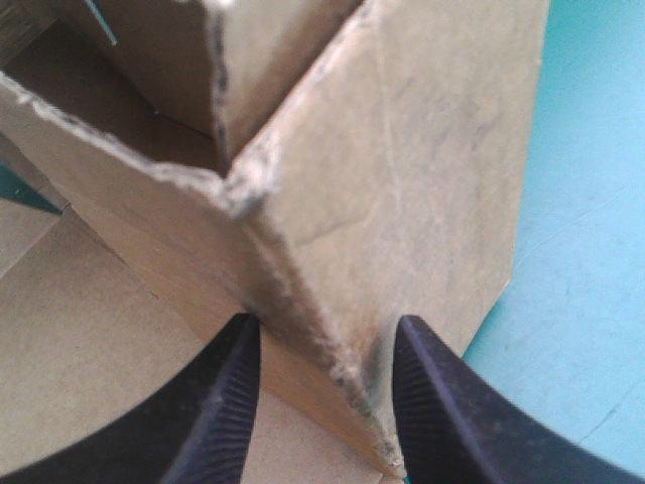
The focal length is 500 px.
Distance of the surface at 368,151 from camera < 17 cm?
yes

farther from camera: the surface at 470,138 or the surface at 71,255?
surface at 71,255

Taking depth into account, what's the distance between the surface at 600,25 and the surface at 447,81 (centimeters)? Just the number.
28.0

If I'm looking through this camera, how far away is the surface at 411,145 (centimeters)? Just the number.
10.2

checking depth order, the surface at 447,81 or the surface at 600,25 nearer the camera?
surface at 447,81

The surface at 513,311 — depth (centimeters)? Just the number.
24.4

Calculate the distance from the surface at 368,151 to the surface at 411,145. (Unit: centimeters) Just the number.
1.6

